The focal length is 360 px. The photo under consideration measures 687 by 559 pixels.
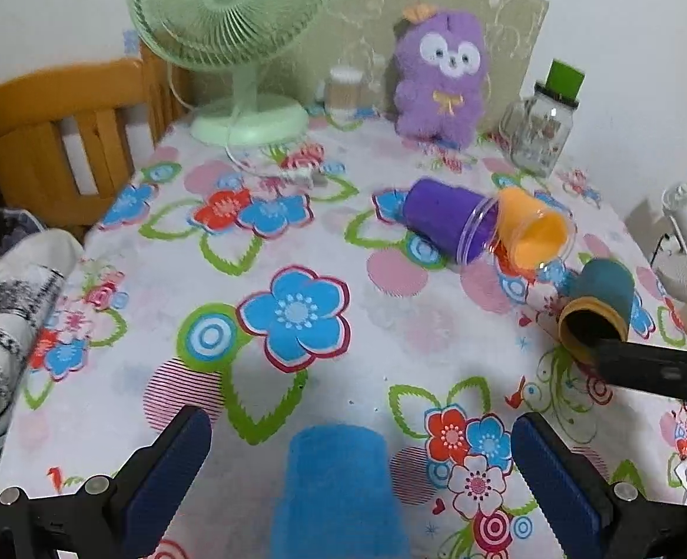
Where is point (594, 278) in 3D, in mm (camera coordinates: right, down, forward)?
(226, -5, 272)

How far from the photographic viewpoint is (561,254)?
36.6cm

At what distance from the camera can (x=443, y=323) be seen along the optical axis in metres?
0.279

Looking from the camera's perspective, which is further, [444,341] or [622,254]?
[622,254]

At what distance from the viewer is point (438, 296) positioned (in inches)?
11.72

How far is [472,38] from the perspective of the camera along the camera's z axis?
0.430m

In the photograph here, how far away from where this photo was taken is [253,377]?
232 millimetres

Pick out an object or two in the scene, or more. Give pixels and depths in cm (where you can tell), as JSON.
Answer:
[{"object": "purple cup", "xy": [444, 221], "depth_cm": 30.1}, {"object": "blue cup", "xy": [337, 500]}, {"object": "teal cup", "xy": [598, 303], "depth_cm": 23.9}, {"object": "orange cup", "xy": [534, 235]}, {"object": "flowered table", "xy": [295, 223], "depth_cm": 34.2}, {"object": "glass jar", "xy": [541, 129]}]

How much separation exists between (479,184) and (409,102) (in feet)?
0.521

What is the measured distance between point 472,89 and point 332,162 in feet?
0.794

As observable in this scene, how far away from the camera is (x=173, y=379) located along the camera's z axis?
0.222 metres

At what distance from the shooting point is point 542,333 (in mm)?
282

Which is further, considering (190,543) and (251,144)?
(251,144)

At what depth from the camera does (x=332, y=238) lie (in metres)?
0.332

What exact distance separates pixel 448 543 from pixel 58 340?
31.9cm

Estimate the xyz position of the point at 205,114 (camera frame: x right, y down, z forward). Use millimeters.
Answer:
(-200, -241, 461)

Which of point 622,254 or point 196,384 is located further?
point 622,254

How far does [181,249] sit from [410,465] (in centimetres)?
25.7
